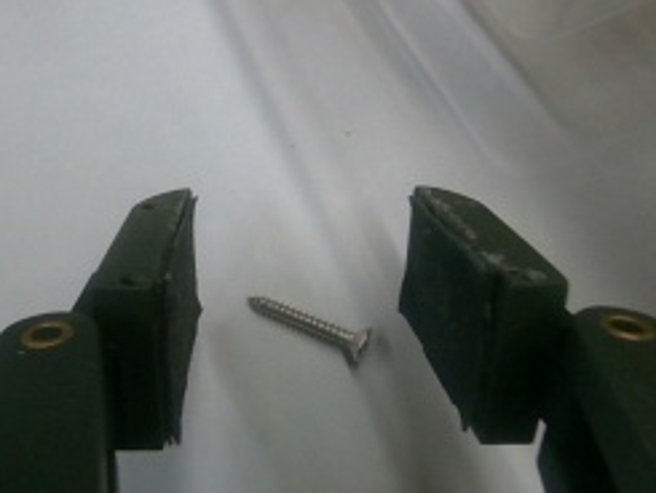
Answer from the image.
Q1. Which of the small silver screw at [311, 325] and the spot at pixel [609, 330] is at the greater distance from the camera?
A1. the small silver screw at [311, 325]

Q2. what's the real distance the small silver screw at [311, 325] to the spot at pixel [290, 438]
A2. 2.1 centimetres

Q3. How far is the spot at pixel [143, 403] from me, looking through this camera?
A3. 7.1 centimetres

